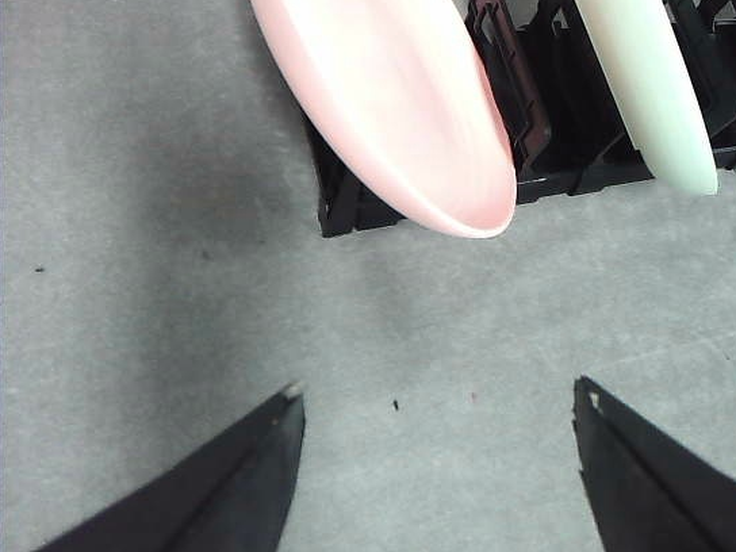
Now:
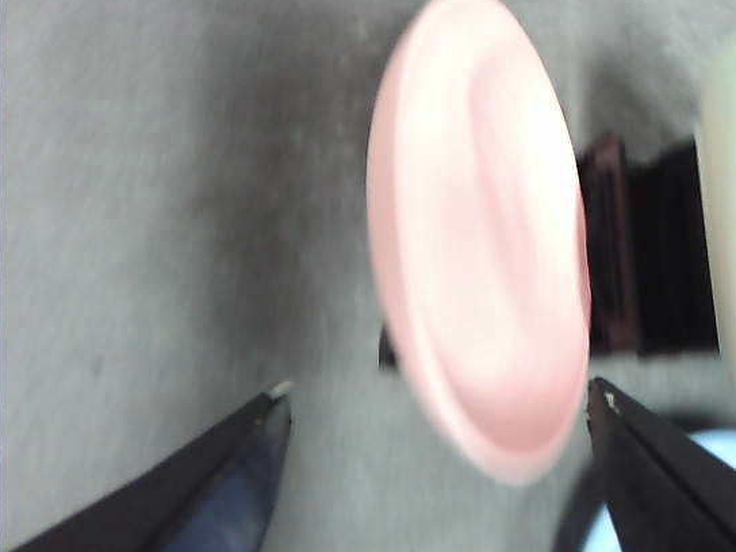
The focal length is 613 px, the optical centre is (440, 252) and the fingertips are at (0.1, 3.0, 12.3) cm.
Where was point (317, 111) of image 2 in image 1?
[212, 26]
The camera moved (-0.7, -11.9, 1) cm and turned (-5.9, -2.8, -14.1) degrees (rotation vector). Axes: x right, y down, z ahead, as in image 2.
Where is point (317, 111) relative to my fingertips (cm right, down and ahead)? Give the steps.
In image 1: (212, 26)
Lens distortion: small
Corrected for the turn = (212, 26) rotated by (5.9, 2.8, 14.1) degrees = (306, -92)
Shift in y = -92 − 111 = -203 px
Pixels from centre = -92 − 252 = -344 px
Depth = (focal length × move down − pixels from centre × move ahead) / shift = (613 × (-11.9) − (-344) × 1) / (-203) = (-7294.7 − (-344)) / (-203) = -6950.7 / (-203) = 34.2 cm
Right of the camera = (x − centre x) × depth / focal length = (317 − 440) × 34.2 / 613 = -6.9 cm
Down from the camera = (y − centre y) × depth / focal length = (111 − 252) × 34.2 / 613 = -7.9 cm
From the fingertips = (right, down, depth) − fingertips = (-6.9, -7.9, 34.2) − (0.1, 3.0, 12.3) = (-7.0, -10.9, 21.9) cm
Would the fingertips close on that exact spot? no
